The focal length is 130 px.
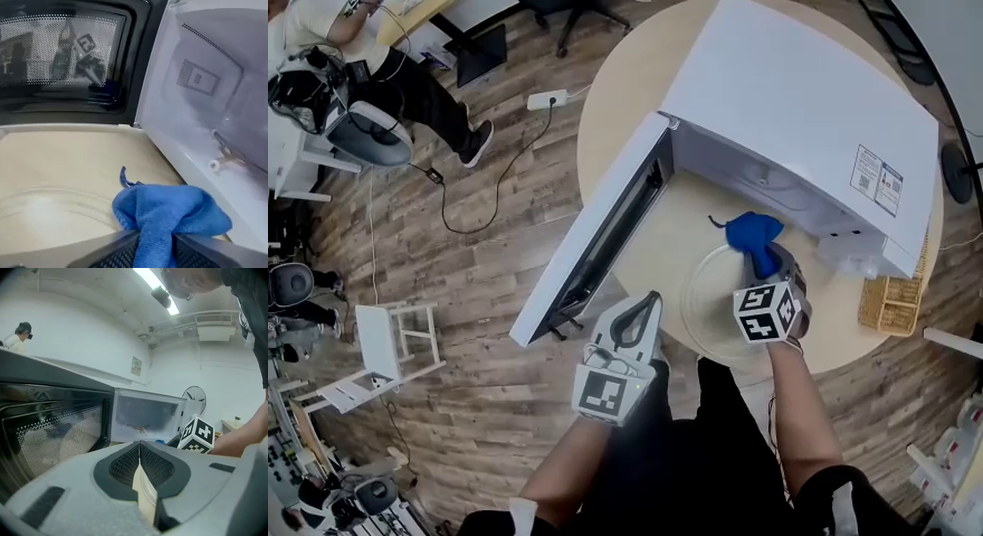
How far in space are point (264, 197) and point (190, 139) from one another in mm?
162

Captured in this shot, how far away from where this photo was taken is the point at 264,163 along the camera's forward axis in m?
0.20

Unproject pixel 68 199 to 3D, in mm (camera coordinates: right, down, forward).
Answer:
(-75, 68, 132)

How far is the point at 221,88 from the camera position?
0.32m

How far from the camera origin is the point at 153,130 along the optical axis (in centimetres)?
23.9

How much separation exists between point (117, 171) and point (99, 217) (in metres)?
0.07

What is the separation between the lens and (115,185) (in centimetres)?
16.0

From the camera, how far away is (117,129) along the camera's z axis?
11.04 inches

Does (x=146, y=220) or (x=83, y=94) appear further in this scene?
(x=83, y=94)

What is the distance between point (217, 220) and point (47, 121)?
0.947 ft

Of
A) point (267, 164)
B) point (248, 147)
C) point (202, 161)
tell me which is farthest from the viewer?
point (248, 147)

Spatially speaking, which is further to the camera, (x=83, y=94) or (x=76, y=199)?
(x=83, y=94)

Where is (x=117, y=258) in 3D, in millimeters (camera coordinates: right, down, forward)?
(-14, 75, 61)

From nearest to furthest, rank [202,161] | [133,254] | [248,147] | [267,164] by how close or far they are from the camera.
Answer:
[133,254], [202,161], [267,164], [248,147]

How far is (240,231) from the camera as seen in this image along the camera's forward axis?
0.281 ft

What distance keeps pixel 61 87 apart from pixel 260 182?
38.1 cm

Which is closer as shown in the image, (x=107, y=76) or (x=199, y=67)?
(x=107, y=76)

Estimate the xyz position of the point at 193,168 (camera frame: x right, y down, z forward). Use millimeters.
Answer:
(76, 42, 156)

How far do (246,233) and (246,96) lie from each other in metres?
0.36

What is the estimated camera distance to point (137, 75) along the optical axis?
234 millimetres

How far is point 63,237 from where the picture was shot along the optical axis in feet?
0.31

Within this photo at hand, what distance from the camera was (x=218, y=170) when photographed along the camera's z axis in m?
0.16

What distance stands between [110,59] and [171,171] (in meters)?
0.21
